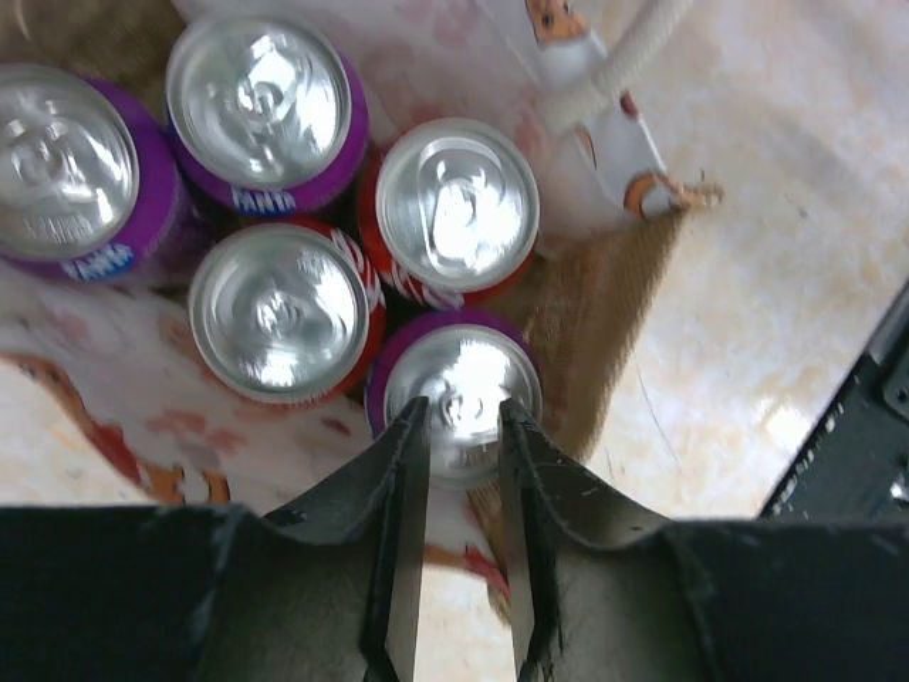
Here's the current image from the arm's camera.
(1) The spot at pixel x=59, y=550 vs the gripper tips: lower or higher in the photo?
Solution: Lower.
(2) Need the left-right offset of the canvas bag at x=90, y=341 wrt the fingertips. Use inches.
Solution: 4.8 inches left.
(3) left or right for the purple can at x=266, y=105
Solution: Left.
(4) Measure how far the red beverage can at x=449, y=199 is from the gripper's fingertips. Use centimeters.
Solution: 7.3 centimeters.
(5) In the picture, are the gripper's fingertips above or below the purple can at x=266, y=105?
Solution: Below.
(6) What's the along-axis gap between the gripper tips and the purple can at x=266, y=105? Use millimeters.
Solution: 85 millimeters.
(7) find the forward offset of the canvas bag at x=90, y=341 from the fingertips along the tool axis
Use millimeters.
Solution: 33 millimeters.
